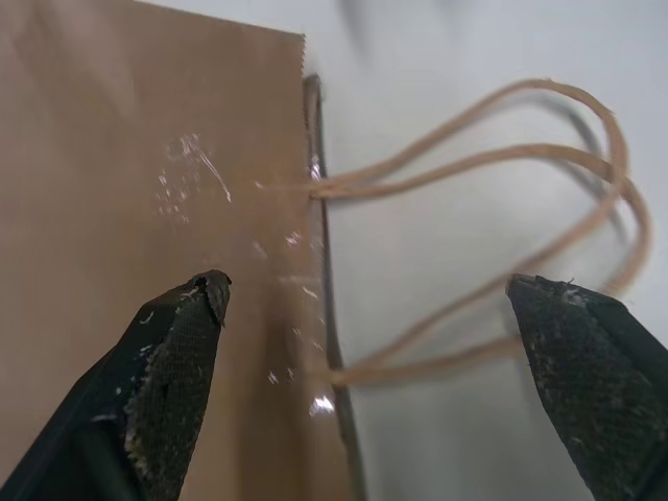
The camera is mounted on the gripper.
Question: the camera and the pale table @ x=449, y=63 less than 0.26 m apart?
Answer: Yes.

